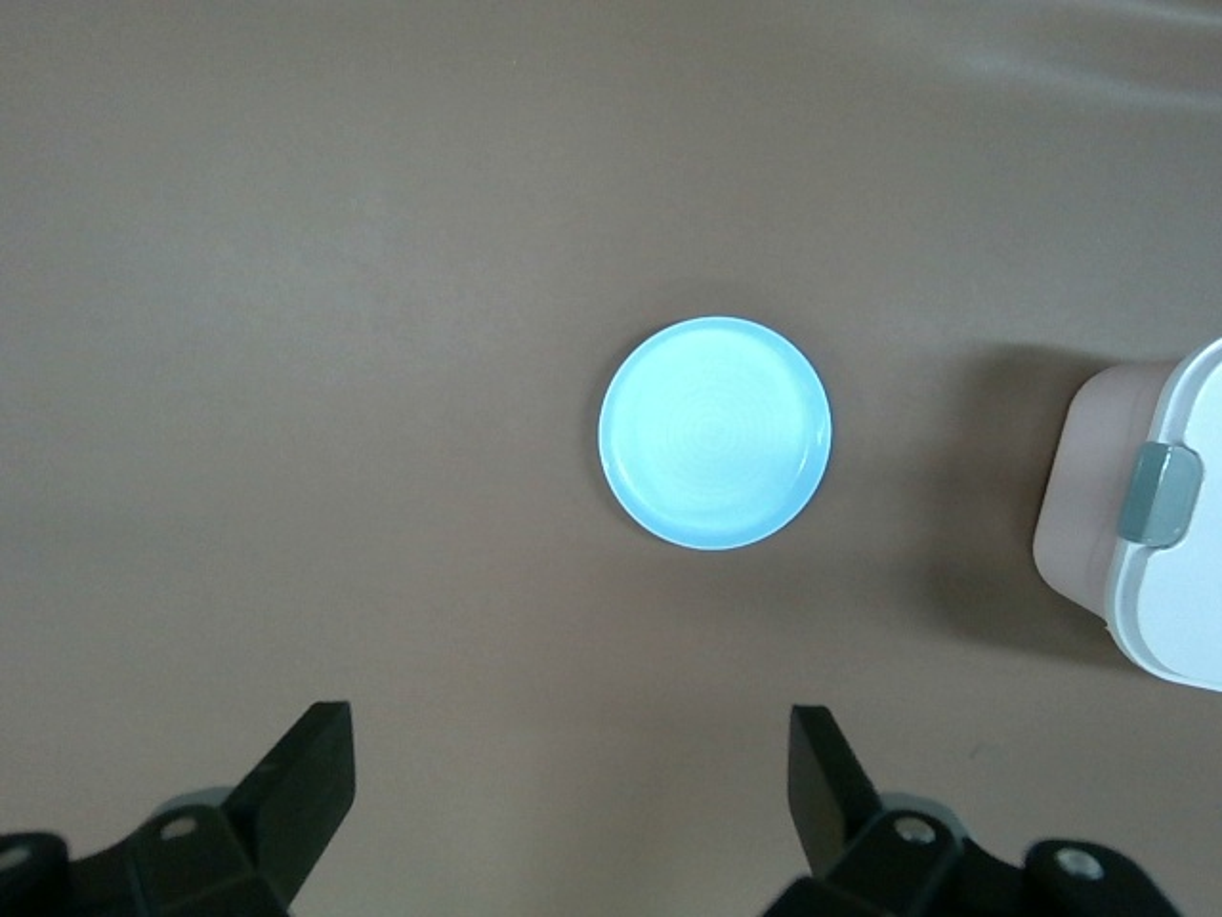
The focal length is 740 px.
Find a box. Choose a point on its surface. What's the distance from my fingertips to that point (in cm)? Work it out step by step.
Where the fingertips would meet: at (570, 746), depth ≈ 16.4 cm
Box: at (1146, 518), depth ≈ 46.6 cm
Ahead = object depth - fingertip depth = 46.6 - 16.4 = 30.2 cm
Right of the fingertips ≈ 34.7 cm
Down from the fingertips ≈ -2.9 cm
Total distance = sqrt(ahead^2 + right^2 + down^2) = sqrt(30.2^2 + 34.7^2 + (-2.9)^2) = 46.1 cm
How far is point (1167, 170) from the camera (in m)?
0.591
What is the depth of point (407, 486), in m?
0.602
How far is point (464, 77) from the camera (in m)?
0.564
